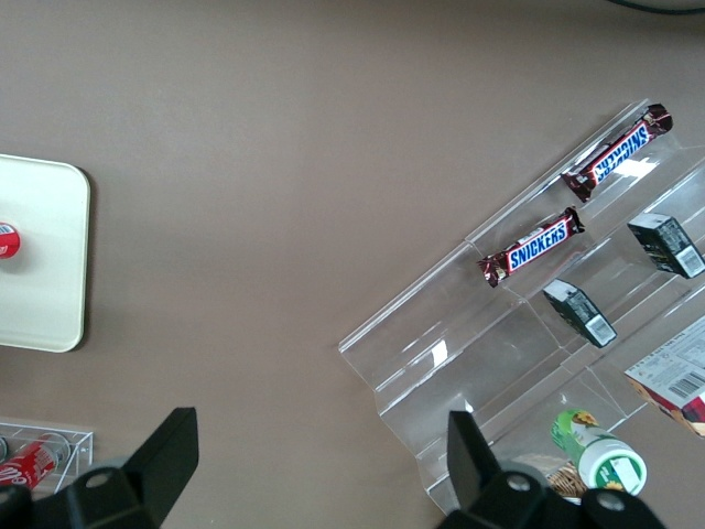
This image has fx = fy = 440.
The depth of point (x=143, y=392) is 62.6 cm.
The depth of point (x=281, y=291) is 60.4 cm.
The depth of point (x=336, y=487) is 64.2 cm.
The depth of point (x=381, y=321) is 60.3 cm.
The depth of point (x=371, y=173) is 58.2 cm.
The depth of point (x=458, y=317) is 60.1 cm.
